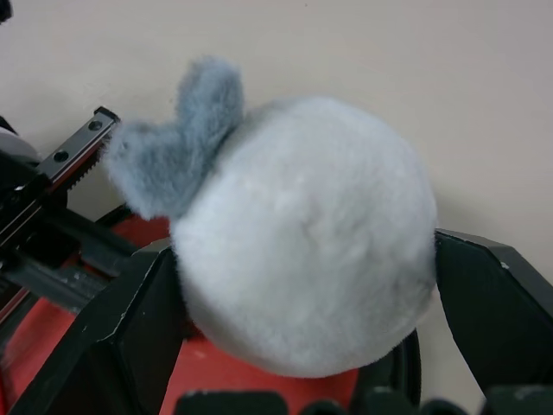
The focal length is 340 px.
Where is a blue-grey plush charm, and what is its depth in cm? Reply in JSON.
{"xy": [298, 203], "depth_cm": 7.3}
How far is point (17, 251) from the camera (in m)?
0.126
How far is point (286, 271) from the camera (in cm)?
7.4
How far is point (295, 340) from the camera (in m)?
0.077
